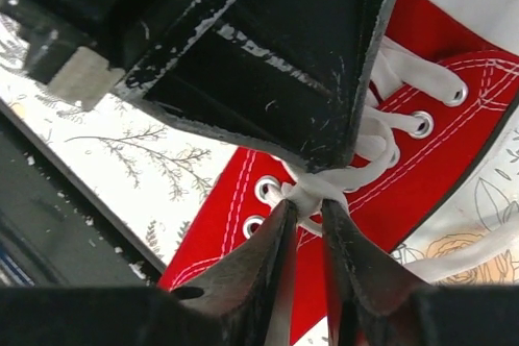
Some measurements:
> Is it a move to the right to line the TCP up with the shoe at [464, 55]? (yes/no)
yes
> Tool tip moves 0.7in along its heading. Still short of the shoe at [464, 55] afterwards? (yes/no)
yes
